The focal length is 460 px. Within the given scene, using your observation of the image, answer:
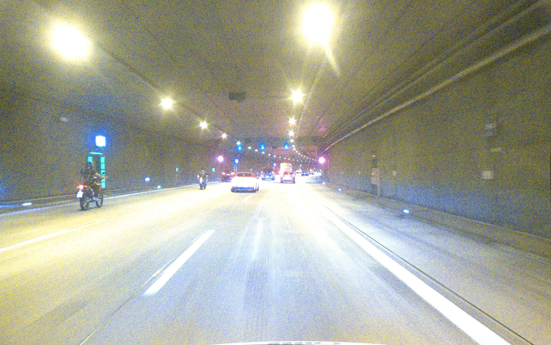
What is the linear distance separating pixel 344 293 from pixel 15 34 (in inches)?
436

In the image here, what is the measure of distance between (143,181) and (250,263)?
2958 cm

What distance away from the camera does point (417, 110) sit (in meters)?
18.5

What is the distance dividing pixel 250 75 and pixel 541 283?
1374 cm

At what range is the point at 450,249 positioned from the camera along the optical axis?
939 centimetres

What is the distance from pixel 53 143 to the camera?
2172cm

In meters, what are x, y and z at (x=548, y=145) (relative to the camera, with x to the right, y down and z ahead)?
(5.64, -0.48, 9.73)

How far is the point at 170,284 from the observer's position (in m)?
6.35

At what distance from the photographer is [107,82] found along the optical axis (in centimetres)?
1870

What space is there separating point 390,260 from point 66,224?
9075 millimetres

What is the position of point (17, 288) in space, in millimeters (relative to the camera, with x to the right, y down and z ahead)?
(-3401, 1465, 6006)

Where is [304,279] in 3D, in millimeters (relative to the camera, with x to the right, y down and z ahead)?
(357, 1508, 6703)

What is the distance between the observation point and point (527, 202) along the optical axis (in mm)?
10620

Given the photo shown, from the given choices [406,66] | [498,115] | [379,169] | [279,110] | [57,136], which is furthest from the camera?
[279,110]

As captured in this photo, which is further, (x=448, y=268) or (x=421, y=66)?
(x=421, y=66)

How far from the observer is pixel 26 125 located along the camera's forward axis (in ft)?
63.6

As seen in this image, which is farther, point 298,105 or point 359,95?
point 298,105

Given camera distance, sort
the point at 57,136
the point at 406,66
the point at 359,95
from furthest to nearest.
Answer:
the point at 359,95 → the point at 57,136 → the point at 406,66

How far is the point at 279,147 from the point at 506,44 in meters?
65.8

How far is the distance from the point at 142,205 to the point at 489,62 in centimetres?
1466

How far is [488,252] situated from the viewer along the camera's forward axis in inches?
359

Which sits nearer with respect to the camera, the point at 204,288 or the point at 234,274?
the point at 204,288

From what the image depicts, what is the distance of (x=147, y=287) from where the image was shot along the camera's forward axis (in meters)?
6.14
